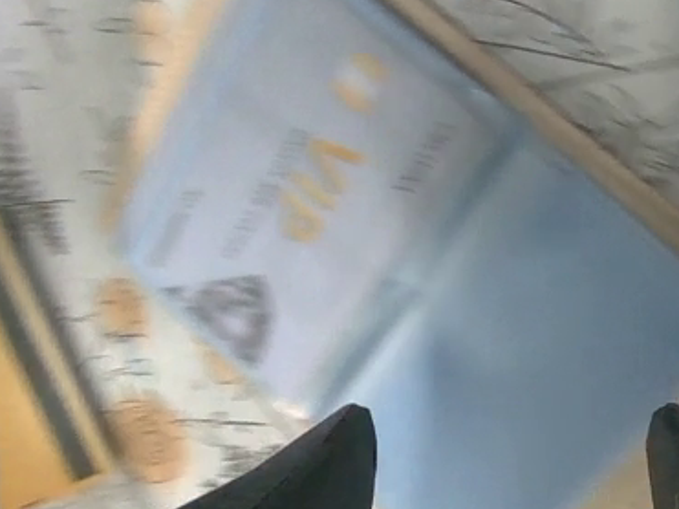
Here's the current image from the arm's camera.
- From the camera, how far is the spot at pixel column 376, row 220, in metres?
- 0.194 m.
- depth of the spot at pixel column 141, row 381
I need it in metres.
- 0.245 m.
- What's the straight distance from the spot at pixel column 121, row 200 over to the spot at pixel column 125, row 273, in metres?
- 0.021 m.
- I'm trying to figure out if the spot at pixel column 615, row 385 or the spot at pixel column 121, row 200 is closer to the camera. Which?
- The spot at pixel column 615, row 385.
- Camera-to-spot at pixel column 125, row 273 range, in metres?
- 0.242 m.
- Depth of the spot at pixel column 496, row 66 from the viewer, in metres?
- 0.172 m.
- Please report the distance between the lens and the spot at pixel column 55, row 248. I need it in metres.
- 0.255 m.
